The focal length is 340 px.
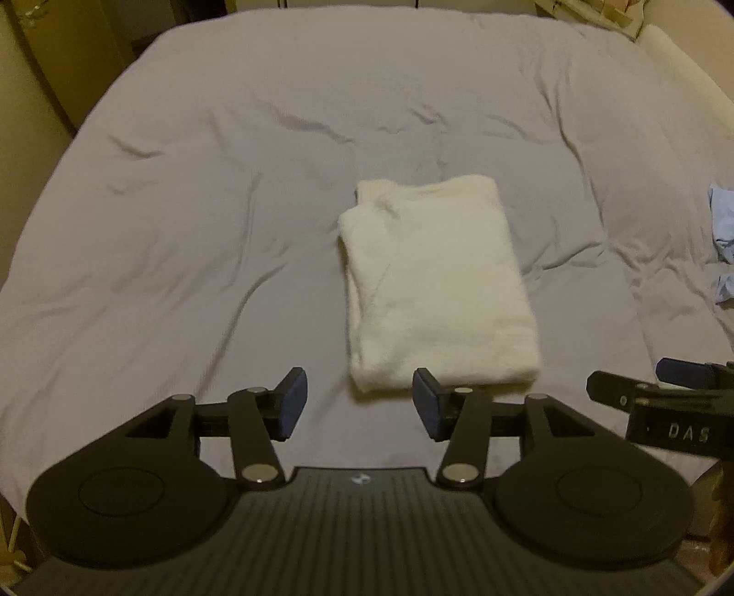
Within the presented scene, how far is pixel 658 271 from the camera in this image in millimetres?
438

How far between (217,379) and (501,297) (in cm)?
34.5

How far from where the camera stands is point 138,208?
46.6 centimetres

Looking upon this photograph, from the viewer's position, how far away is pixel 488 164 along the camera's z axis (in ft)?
1.68

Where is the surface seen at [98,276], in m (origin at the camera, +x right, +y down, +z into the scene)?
(-0.402, -0.031, 0.402)

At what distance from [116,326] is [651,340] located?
79.4 centimetres

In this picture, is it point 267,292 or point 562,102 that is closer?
point 267,292

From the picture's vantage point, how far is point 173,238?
0.45 m

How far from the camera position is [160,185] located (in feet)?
1.59

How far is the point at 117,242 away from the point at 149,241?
0.222ft

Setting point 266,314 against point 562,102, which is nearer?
point 266,314

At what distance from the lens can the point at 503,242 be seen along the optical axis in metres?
0.42

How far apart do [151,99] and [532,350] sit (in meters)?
0.91

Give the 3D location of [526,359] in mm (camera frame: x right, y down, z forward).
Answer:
(181, 70, 352)

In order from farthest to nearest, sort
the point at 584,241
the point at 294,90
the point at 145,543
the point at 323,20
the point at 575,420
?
the point at 323,20 → the point at 294,90 → the point at 584,241 → the point at 575,420 → the point at 145,543

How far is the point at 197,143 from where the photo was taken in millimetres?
519

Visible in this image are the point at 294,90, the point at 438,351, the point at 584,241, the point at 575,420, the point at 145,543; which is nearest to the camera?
the point at 145,543

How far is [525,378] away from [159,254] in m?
0.51

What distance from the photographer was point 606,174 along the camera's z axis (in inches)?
20.10

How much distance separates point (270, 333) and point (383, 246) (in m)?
0.17

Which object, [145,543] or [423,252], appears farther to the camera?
[423,252]

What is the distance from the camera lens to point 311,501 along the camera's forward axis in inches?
2.14

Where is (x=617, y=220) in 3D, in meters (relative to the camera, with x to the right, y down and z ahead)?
(0.449, -0.137, 0.478)
